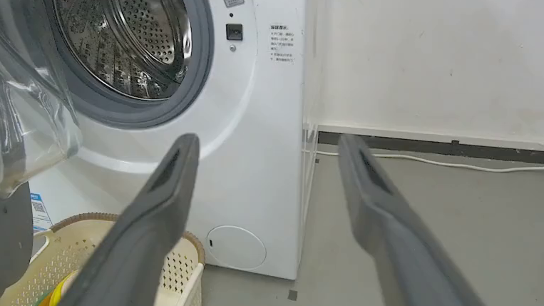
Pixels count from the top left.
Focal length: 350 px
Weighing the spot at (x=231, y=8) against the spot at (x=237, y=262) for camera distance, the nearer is the spot at (x=231, y=8).
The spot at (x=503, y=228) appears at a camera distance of 80.7 cm.
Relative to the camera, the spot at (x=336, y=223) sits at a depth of 83.4 cm.
